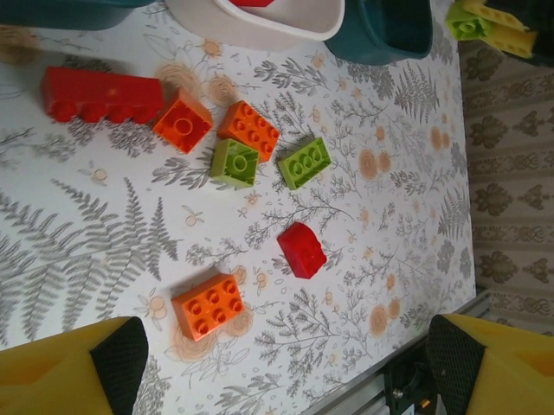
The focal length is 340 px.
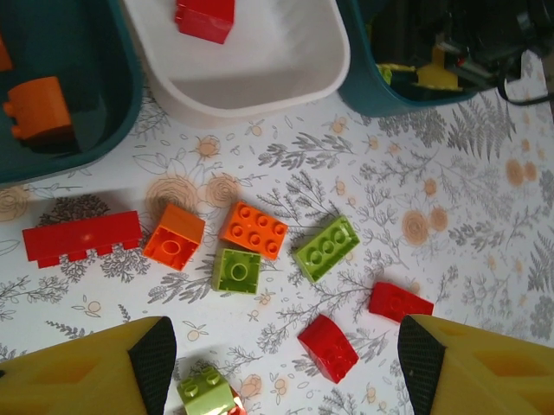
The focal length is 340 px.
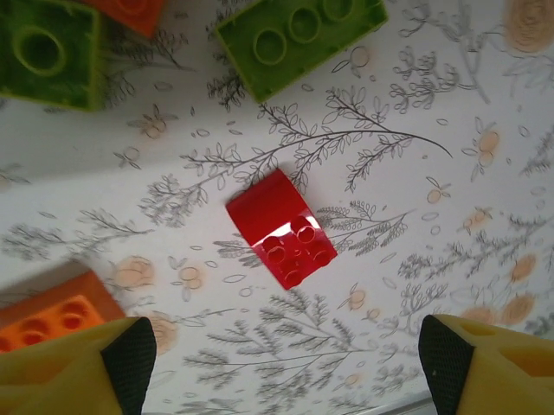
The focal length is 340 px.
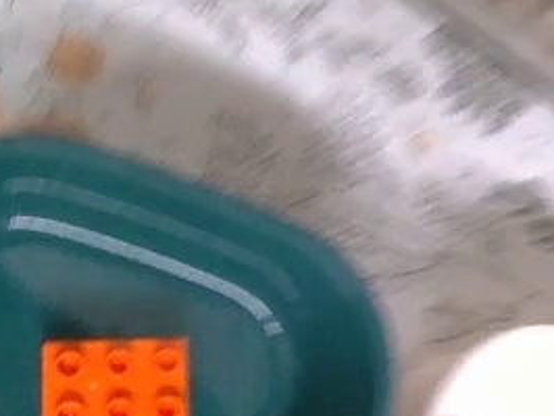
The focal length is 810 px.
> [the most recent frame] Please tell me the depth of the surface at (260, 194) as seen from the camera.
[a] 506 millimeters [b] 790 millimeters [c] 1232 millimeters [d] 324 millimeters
[d] 324 millimeters
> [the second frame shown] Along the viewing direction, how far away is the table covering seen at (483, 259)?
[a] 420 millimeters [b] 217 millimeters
[a] 420 millimeters
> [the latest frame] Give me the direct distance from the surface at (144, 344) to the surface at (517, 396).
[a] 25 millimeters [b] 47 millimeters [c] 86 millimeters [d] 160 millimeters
[d] 160 millimeters
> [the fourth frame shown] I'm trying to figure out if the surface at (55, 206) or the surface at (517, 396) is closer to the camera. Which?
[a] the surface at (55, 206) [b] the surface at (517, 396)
[a] the surface at (55, 206)
